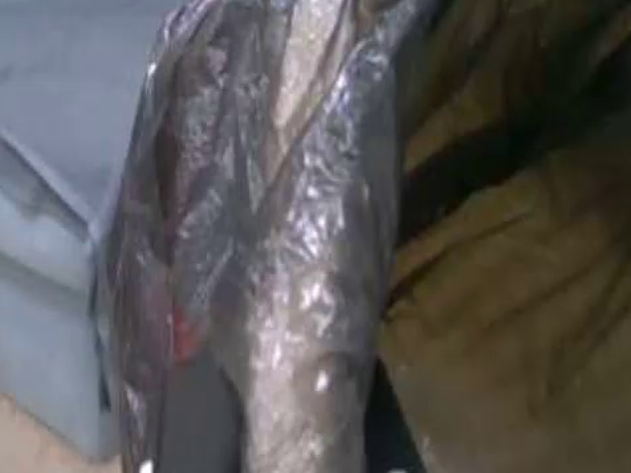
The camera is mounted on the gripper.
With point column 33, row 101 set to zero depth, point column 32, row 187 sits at -8.7 cm.
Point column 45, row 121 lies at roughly 58.8 cm from the camera.
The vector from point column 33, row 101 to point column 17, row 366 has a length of 21.8 cm.
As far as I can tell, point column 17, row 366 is 66.5 cm from the camera.
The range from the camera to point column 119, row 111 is 62.9 cm.
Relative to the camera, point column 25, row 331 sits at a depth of 62.8 cm.
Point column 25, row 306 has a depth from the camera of 61.6 cm.
